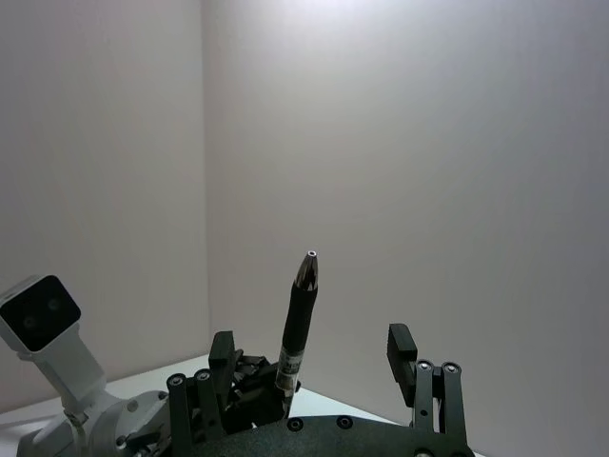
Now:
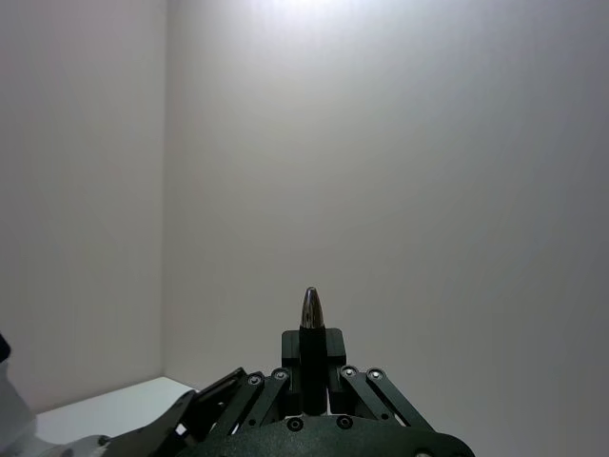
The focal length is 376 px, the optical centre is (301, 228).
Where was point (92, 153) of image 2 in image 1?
[138, 142]
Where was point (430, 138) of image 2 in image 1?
[470, 106]
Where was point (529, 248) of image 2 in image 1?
[579, 216]
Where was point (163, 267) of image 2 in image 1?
[207, 249]
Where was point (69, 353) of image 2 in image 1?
[127, 329]
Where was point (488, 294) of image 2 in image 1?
[534, 265]
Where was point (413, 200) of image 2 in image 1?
[453, 171]
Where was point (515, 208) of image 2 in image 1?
[563, 173]
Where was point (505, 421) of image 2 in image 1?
[554, 393]
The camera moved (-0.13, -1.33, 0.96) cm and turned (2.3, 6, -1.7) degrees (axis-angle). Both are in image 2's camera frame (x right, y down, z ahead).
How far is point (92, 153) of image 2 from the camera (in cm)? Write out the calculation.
Match in image 1: (138, 142)
Lens distortion: small
With the camera's turn undone = (138, 142) rotated by (-2.3, -6, 1.7) degrees = (93, 148)
Shift in y = 148 − 153 = -5 px, too small to triangulate
Depth ≈ 77.8 cm
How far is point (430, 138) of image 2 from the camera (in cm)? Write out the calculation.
Match in image 1: (470, 106)
Lens distortion: small
With the camera's turn undone = (470, 106) rotated by (-2.3, -6, 1.7) degrees = (426, 131)
Shift in y = 131 − 138 = -7 px, too small to triangulate
Depth ≈ 54.9 cm
